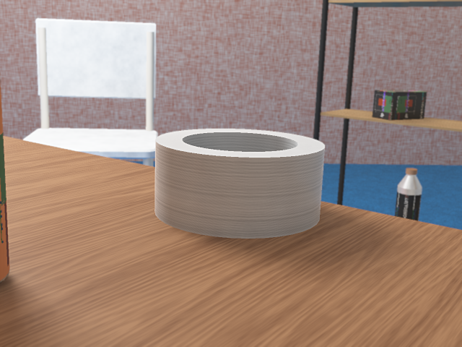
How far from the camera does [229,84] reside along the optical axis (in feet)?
12.60

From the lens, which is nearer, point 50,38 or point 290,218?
point 290,218

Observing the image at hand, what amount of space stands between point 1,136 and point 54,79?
6.402ft

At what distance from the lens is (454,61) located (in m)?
3.99

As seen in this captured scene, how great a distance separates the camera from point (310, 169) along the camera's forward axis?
349mm

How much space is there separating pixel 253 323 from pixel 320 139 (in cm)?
382.4

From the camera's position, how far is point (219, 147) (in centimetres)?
41.8

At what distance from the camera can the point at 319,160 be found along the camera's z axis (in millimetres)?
358

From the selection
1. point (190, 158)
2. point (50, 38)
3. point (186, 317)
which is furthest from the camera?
point (50, 38)

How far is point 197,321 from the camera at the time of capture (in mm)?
236

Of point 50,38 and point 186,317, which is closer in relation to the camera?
point 186,317

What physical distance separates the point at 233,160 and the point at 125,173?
18.7cm

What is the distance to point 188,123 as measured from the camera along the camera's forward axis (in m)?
3.87

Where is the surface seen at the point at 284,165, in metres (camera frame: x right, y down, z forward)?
(0.031, -0.004, 0.334)

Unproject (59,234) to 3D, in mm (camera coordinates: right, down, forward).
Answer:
(-98, 35, 333)

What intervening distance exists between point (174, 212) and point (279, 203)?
6.4 centimetres

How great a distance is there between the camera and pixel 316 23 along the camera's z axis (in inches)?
150.38

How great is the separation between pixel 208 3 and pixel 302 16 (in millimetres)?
615

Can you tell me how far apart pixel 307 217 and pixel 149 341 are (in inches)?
6.35

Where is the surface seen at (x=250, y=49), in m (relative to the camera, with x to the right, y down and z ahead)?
(0.125, -0.811, 3.806)

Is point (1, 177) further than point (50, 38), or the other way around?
point (50, 38)

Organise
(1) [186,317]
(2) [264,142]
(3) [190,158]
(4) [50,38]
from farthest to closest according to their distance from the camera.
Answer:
(4) [50,38], (2) [264,142], (3) [190,158], (1) [186,317]

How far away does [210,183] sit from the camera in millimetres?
333
